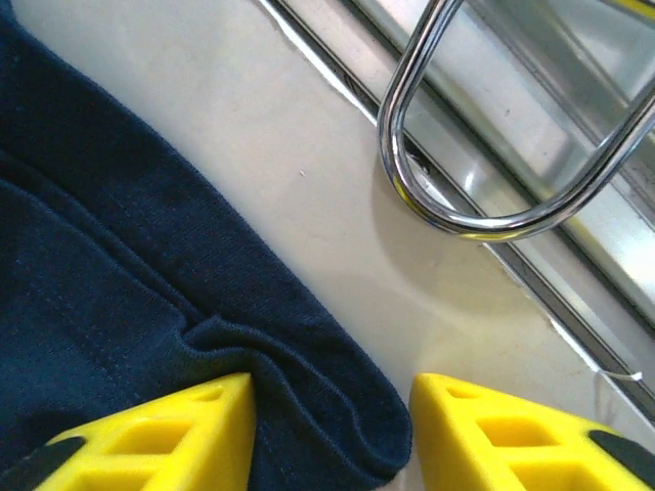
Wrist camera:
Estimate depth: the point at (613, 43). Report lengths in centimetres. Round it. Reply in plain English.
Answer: Depth: 7 centimetres.
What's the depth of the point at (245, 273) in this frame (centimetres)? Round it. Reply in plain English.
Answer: 9 centimetres.
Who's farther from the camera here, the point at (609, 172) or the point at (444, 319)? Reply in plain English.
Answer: The point at (444, 319) is more distant.
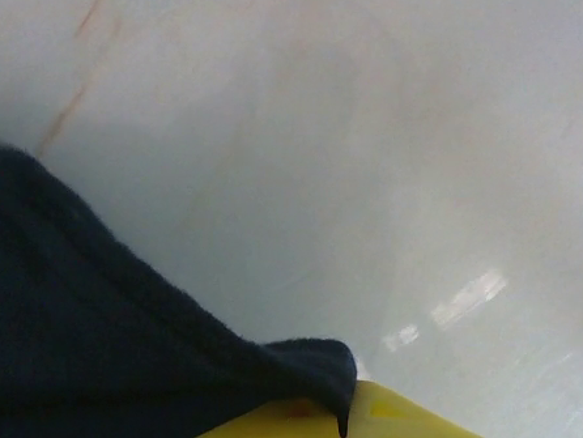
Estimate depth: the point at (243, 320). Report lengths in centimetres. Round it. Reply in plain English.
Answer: Depth: 14 centimetres.
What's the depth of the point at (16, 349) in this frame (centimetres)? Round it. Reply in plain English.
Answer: 12 centimetres.
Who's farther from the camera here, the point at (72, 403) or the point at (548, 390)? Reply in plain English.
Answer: The point at (548, 390) is more distant.
